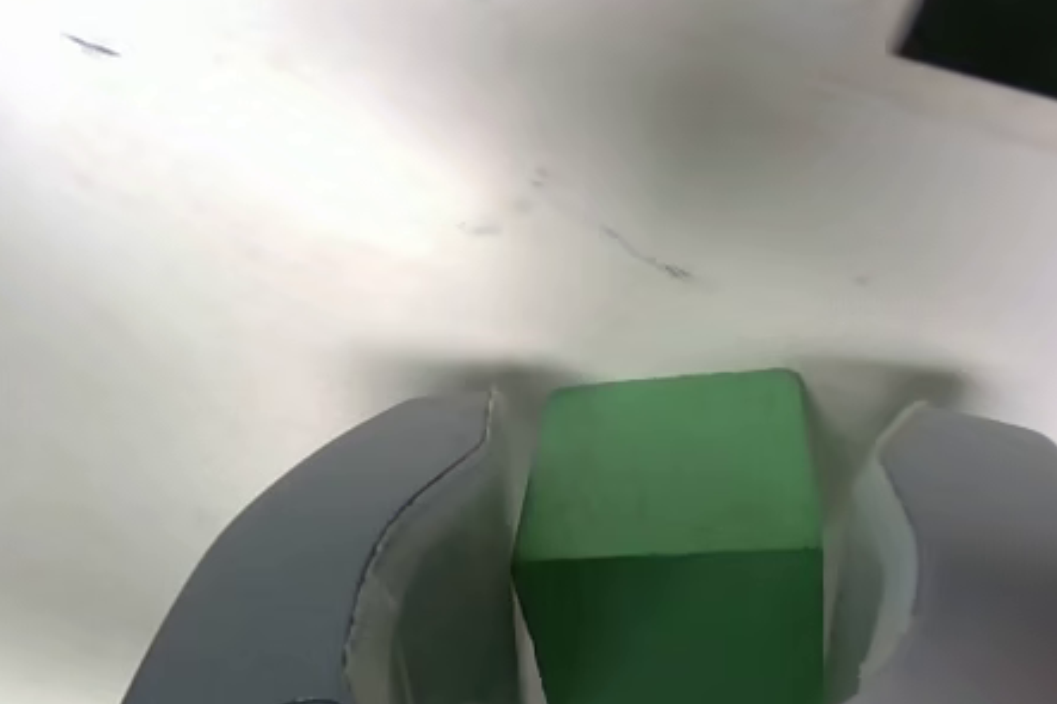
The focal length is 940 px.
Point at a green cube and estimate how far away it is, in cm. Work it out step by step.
Position in the image: (671, 523)
Edges: (513, 568), (818, 553)
Apparent size = sqrt((818 - 513)^2 + (568 - 553)^2) = 305 px
True size: about 3.7 cm
Depth = focal length * true size / apparent size = 940 * 3.7 / 305 = 11.4 cm
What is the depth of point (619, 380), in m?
0.149
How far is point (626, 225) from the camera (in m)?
0.132
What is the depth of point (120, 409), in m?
0.170
